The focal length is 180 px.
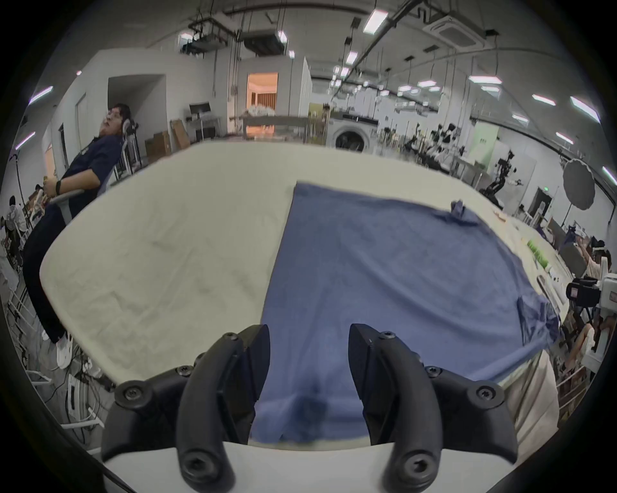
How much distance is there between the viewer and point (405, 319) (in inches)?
7.40

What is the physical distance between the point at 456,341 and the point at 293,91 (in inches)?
288.95

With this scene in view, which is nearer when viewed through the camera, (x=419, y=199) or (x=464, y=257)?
(x=464, y=257)

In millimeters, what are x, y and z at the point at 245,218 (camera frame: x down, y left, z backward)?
(-52, 114, -312)

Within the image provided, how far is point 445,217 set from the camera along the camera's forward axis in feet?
1.318

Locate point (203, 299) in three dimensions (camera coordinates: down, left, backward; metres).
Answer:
(0.061, 0.120, -0.180)

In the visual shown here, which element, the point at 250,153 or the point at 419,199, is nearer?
the point at 419,199

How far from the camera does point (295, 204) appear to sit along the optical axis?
0.362 meters

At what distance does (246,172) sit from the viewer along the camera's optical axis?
502mm

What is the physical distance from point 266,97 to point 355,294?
7.811m

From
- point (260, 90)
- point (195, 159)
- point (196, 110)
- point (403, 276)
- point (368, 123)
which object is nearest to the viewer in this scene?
point (403, 276)

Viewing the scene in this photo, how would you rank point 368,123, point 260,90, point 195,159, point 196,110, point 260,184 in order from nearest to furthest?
1. point 260,184
2. point 195,159
3. point 368,123
4. point 196,110
5. point 260,90

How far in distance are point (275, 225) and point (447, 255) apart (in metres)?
0.337

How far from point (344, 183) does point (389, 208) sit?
157mm

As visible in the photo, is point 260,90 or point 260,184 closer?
point 260,184

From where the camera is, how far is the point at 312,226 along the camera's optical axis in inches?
12.25

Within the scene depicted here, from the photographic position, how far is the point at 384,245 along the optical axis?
29.7 centimetres

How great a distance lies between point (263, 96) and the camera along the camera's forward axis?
5217 mm

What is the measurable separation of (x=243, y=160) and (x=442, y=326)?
28.78 inches

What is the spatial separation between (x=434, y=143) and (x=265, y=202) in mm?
6374

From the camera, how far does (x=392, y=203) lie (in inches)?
16.30

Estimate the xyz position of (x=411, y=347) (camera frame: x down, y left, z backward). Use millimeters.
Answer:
(111, -113, -161)

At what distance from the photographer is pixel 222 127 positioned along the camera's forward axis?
196.54 inches
